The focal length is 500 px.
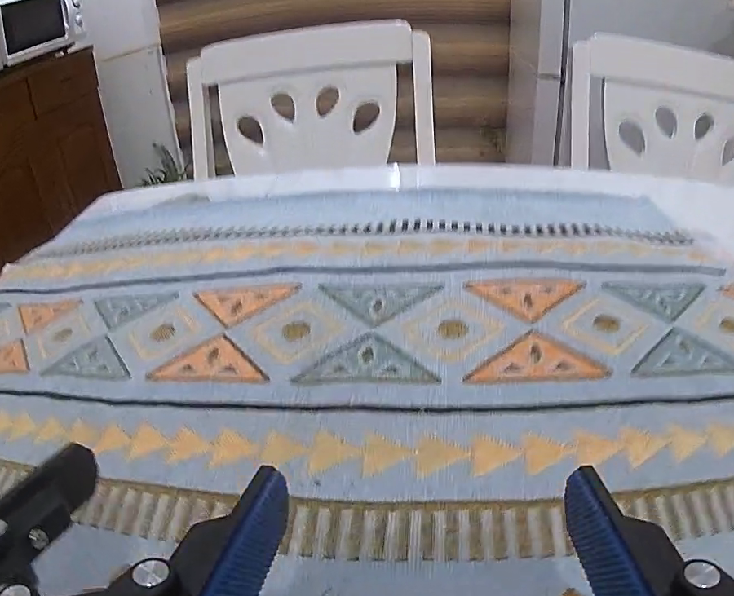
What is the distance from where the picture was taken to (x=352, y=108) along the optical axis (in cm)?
70.8

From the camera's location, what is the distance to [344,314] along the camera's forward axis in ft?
1.10

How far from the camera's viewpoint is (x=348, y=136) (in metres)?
0.72

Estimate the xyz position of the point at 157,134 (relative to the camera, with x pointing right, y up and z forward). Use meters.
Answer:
(-0.864, 0.680, 1.870)

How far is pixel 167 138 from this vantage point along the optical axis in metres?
1.88

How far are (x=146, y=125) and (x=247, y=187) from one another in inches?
62.46

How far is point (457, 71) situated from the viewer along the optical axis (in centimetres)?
164.4

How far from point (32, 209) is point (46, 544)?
1.60 m

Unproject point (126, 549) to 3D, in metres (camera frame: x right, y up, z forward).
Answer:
(-0.122, -0.118, 0.204)

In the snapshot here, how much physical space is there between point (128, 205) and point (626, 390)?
1.977ft

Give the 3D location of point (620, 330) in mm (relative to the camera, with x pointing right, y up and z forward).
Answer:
(162, -19, 294)

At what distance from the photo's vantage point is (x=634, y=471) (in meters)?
0.21

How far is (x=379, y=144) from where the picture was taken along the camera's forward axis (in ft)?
2.36

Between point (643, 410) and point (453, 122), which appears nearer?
point (643, 410)

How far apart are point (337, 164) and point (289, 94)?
5.27 inches

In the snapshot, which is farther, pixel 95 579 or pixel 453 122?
pixel 453 122

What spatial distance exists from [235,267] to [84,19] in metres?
1.83

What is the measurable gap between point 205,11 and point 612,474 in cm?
193.2

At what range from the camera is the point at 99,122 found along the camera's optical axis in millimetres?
1617

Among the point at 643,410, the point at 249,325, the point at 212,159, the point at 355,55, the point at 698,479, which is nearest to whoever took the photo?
the point at 698,479

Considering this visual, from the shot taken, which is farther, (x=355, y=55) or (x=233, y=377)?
(x=355, y=55)

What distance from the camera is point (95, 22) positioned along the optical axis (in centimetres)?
159.3

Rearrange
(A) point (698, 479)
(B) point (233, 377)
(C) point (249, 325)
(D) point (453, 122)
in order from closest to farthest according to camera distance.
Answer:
(A) point (698, 479) → (B) point (233, 377) → (C) point (249, 325) → (D) point (453, 122)
